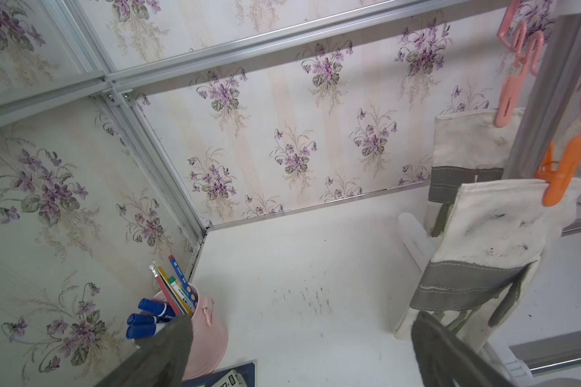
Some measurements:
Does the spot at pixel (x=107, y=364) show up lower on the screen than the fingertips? Yes.
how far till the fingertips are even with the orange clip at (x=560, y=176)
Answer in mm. The orange clip at (x=560, y=176) is 112 mm ahead.
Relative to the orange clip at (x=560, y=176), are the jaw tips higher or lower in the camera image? In the camera image, the jaw tips appear lower than the orange clip at (x=560, y=176).
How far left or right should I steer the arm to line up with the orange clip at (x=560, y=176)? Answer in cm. My estimate is 21.6 cm right.
